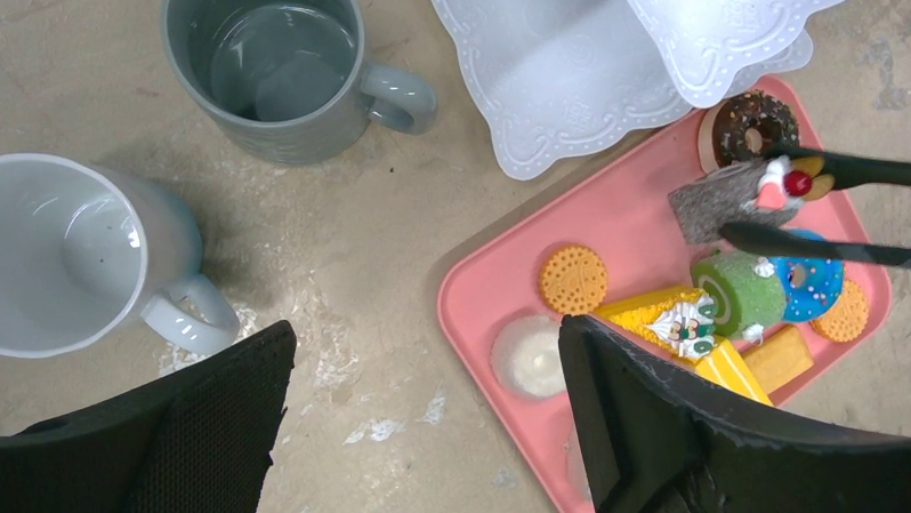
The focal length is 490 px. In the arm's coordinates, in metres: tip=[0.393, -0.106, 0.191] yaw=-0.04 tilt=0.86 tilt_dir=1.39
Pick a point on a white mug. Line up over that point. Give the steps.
White mug: at (85, 238)
Where the gripper would land: (406, 287)
Offset right in the picture ~ -0.186 m
Offset up in the picture ~ 0.031 m
Picture right, in the arm's axes = (cos(yaw), sin(yaw)) = (cos(-0.04), sin(-0.04)) = (0.999, -0.040)
Picture up, in the arm's axes = (-sin(yaw), cos(yaw)) = (0.040, 0.999)
Move = offset right * picture right + offset up * picture up = -0.186 * (0.999, -0.040) + 0.031 * (0.040, 0.999) = (-0.185, 0.038) m
New position = tip + move = (0.393, -0.106) + (-0.185, 0.038) = (0.208, -0.068) m
Length of the move = sqrt((-0.185)**2 + 0.038**2) = 0.189 m
Lined up before moving (within 0.02 m)? 0.189 >= 0.02, so no
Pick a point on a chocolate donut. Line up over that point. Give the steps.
Chocolate donut: at (750, 121)
Where the gripper would land: (406, 287)
Offset right in the picture ~ 0.230 m
Offset up in the picture ~ 0.110 m
Picture right, in the arm's axes = (cos(yaw), sin(yaw)) = (cos(-0.04), sin(-0.04)) = (0.999, -0.040)
Picture up, in the arm's axes = (-sin(yaw), cos(yaw)) = (0.040, 0.999)
Move = offset right * picture right + offset up * picture up = 0.230 * (0.999, -0.040) + 0.110 * (0.040, 0.999) = (0.234, 0.101) m
New position = tip + move = (0.393, -0.106) + (0.234, 0.101) = (0.627, -0.005) m
Length of the move = sqrt(0.234**2 + 0.101**2) = 0.255 m
Lined up before moving (within 0.02 m)? 0.255 >= 0.02, so no
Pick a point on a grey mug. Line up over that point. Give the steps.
Grey mug: at (263, 33)
Where the gripper would land: (406, 287)
Offset right in the picture ~ -0.084 m
Offset up in the picture ~ 0.149 m
Picture right, in the arm's axes = (cos(yaw), sin(yaw)) = (cos(-0.04), sin(-0.04)) = (0.999, -0.040)
Picture up, in the arm's axes = (-sin(yaw), cos(yaw)) = (0.040, 0.999)
Move = offset right * picture right + offset up * picture up = -0.084 * (0.999, -0.040) + 0.149 * (0.040, 0.999) = (-0.078, 0.152) m
New position = tip + move = (0.393, -0.106) + (-0.078, 0.152) = (0.315, 0.046) m
Length of the move = sqrt((-0.078)**2 + 0.152**2) = 0.171 m
Lined up before moving (within 0.02 m)? 0.171 >= 0.02, so no
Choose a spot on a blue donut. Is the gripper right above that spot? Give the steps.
Blue donut: at (811, 275)
Where the gripper would land: (406, 287)
Offset right in the picture ~ 0.283 m
Offset up in the picture ~ 0.006 m
Picture right, in the arm's axes = (cos(yaw), sin(yaw)) = (cos(-0.04), sin(-0.04)) = (0.999, -0.040)
Picture up, in the arm's axes = (-sin(yaw), cos(yaw)) = (0.040, 0.999)
Move = offset right * picture right + offset up * picture up = 0.283 * (0.999, -0.040) + 0.006 * (0.040, 0.999) = (0.283, -0.005) m
New position = tip + move = (0.393, -0.106) + (0.283, -0.005) = (0.676, -0.111) m
Length of the move = sqrt(0.283**2 + (-0.005)**2) = 0.283 m
Lined up (within 0.02 m)? 0.283 >= 0.02, so no
